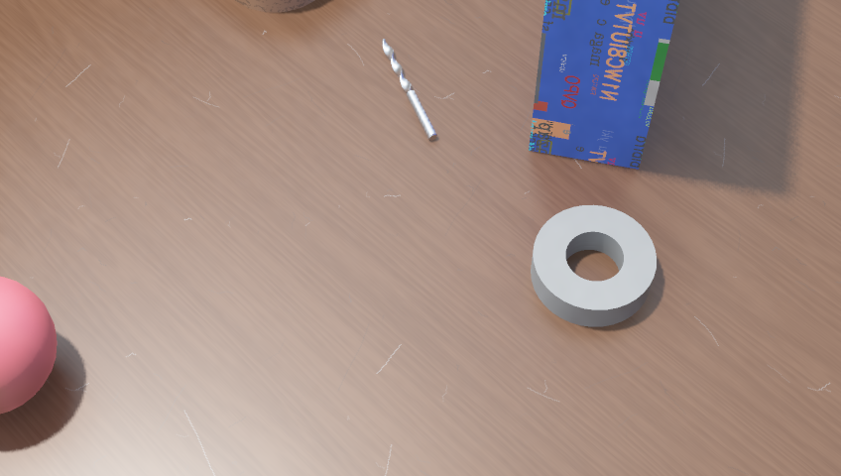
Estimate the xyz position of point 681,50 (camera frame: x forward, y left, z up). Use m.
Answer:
(0.789, -0.165, 0.119)

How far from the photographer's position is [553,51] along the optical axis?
66.9 cm

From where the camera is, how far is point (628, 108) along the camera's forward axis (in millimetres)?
695

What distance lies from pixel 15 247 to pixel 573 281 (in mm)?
317

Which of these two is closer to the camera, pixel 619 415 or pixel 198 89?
pixel 619 415

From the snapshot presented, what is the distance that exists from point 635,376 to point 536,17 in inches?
10.21

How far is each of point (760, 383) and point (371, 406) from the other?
20.7cm

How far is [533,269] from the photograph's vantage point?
68.9 cm

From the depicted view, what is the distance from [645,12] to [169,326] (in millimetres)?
305

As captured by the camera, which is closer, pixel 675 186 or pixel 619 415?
pixel 619 415

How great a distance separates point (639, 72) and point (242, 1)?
0.279m

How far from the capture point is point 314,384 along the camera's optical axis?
0.666 metres

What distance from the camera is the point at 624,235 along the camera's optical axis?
0.693 metres

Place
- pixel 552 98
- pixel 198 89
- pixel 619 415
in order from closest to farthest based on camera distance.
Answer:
pixel 619 415
pixel 552 98
pixel 198 89

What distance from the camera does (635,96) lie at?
68.5 centimetres

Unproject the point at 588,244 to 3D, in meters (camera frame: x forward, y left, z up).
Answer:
(0.705, -0.095, -0.004)

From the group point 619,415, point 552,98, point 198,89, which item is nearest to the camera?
point 619,415

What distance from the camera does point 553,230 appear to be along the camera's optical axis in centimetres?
69.5

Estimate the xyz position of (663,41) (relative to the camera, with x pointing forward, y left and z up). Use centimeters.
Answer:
(64.4, -12.6, 10.2)

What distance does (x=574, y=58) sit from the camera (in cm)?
67.0

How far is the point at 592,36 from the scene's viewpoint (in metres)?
0.652

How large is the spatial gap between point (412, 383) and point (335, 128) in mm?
177
